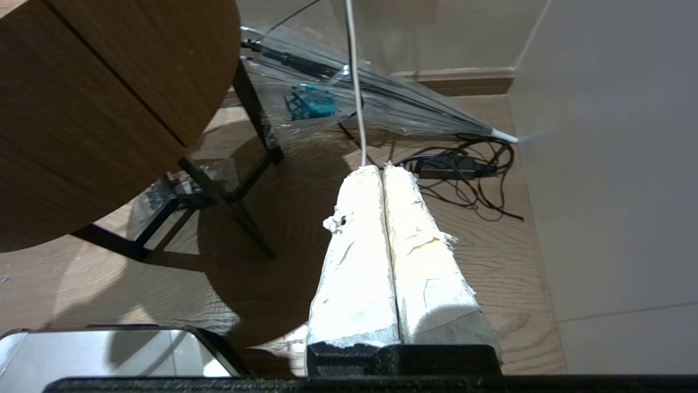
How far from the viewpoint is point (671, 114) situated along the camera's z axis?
0.367 metres

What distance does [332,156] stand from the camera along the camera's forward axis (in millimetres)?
802

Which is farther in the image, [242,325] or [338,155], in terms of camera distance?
[338,155]

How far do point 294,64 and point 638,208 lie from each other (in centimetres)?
59.4

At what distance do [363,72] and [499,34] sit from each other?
0.913 feet

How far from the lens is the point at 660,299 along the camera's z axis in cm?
39.6

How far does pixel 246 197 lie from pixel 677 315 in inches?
28.23

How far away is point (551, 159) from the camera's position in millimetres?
628

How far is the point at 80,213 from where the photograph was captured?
27.1cm

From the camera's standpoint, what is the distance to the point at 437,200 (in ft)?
2.445

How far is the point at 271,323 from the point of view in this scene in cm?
67.0

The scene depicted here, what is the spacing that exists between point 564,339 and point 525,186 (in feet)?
0.985

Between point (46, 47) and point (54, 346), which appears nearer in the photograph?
point (46, 47)

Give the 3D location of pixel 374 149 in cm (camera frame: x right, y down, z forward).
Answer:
(5.8, -11.2, 80.2)

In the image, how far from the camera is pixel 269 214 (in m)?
0.755

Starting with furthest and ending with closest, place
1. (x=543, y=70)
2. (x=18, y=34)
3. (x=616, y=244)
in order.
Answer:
(x=543, y=70), (x=616, y=244), (x=18, y=34)

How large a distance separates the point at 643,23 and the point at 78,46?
0.549 metres

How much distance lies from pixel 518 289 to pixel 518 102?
1.298 feet

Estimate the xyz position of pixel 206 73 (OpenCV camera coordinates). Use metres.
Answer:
(-0.121, -0.106, 0.298)

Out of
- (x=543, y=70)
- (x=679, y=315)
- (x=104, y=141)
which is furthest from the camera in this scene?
(x=543, y=70)

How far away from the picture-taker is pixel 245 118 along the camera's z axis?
850mm

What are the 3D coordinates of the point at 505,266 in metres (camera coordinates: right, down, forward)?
(0.305, 0.132, 0.683)

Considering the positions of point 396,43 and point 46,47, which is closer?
point 46,47
